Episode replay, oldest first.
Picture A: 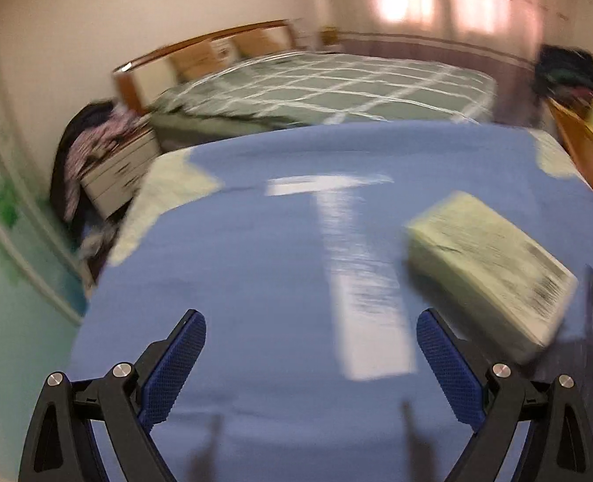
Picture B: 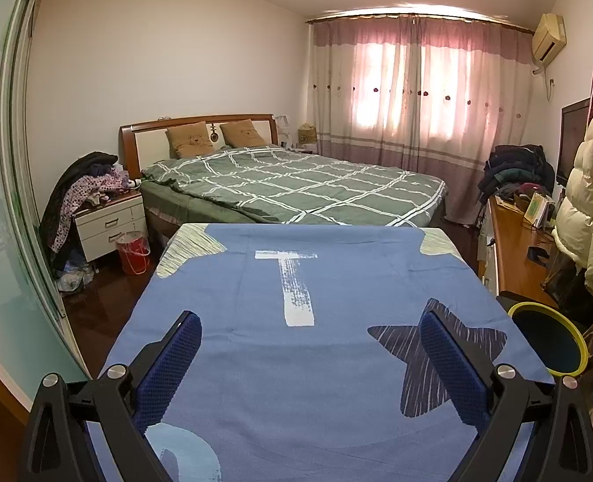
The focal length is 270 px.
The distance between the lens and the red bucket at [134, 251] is 1.687 metres.
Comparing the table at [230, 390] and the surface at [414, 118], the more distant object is the surface at [414, 118].
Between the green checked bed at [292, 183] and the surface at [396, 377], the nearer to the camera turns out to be the surface at [396, 377].
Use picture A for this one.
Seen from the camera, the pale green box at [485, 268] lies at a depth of 0.134 metres.
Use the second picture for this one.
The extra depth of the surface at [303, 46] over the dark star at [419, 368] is 2.877 metres.
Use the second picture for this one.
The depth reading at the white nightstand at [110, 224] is 1.643 metres.
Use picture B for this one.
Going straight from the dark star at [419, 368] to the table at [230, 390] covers 0.223 metres.
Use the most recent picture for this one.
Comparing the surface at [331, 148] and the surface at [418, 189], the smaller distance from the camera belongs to the surface at [418, 189].
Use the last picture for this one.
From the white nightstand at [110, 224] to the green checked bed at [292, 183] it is 1.374 metres.
